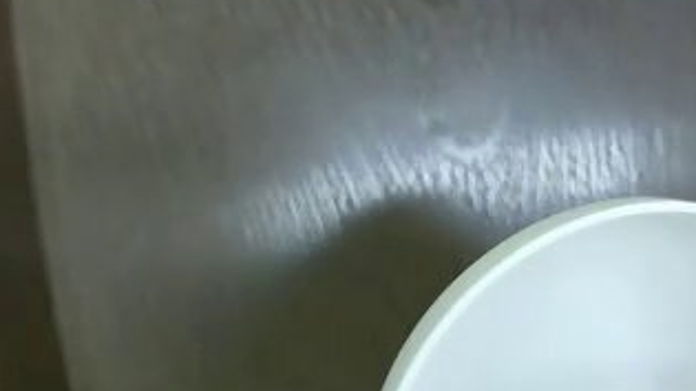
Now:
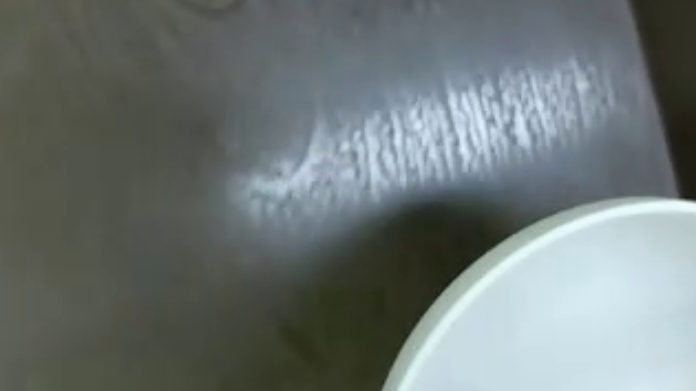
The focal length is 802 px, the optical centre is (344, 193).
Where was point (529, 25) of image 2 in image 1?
[670, 58]
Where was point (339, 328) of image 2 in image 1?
hidden
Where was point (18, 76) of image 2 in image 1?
[256, 22]
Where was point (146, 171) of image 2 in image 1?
[358, 124]
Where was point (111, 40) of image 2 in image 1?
[343, 8]
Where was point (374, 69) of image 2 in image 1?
[552, 72]
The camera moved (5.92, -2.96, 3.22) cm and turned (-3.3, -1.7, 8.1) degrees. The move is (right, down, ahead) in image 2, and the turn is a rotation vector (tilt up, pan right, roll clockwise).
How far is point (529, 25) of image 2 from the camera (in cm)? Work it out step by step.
Match in image 1: (670, 58)
Lens distortion: too large to triangulate
Depth by eye ~ 21.9 cm
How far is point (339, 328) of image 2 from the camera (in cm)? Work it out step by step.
Match in image 1: hidden, so can't triangulate
Depth by eye ~ 21.7 cm
